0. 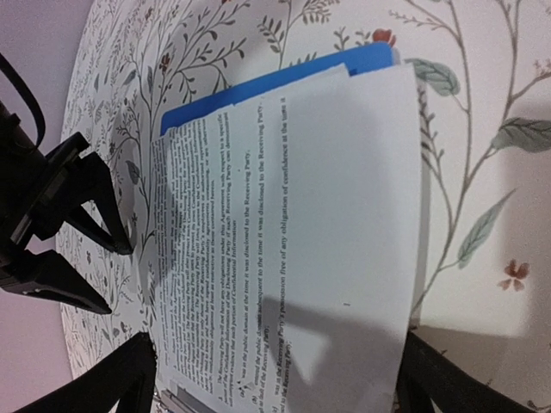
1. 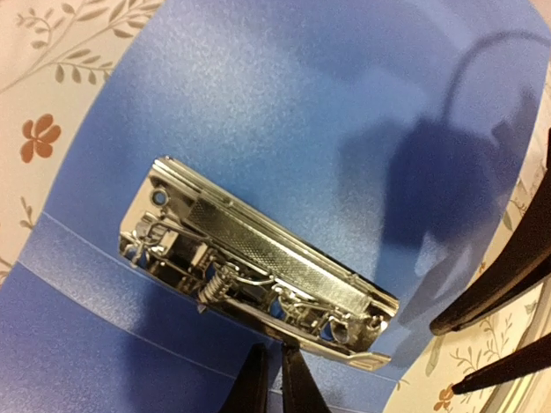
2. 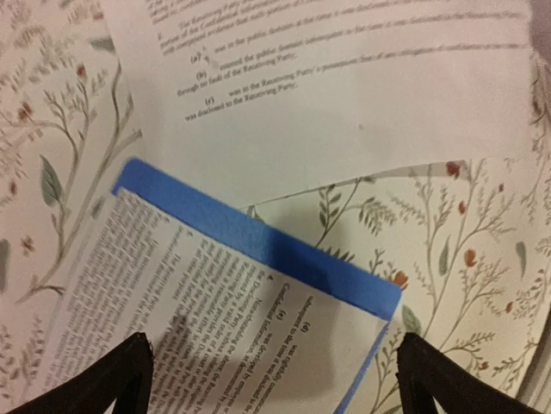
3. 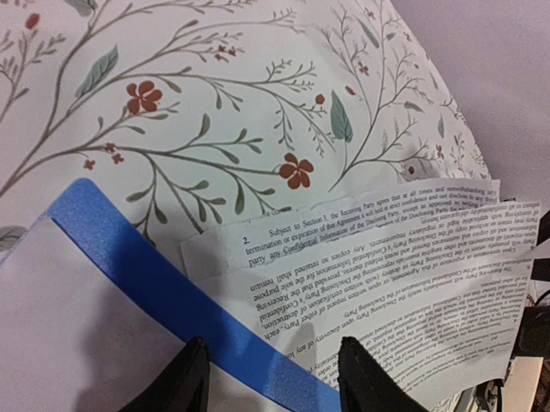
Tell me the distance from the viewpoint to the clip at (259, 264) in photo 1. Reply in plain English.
Maybe 9.0 cm.
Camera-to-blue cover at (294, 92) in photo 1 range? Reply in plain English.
Close to 10.2 cm.
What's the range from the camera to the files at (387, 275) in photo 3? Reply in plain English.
14.2 cm from the camera.
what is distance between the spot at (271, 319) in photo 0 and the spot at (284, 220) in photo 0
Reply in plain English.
Somewhere around 4.6 cm.
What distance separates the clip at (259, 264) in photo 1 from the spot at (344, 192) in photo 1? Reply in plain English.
Roughly 3.9 cm.
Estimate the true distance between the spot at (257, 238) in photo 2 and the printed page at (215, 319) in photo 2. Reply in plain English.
Approximately 4.4 cm.
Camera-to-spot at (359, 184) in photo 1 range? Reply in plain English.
10.5 cm, roughly.
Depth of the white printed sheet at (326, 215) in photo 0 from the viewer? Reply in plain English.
About 11.1 cm.
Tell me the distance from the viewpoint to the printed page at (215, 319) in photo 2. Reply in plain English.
Estimated at 12.9 cm.
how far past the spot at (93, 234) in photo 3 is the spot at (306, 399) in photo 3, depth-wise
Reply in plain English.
Roughly 2.6 cm.
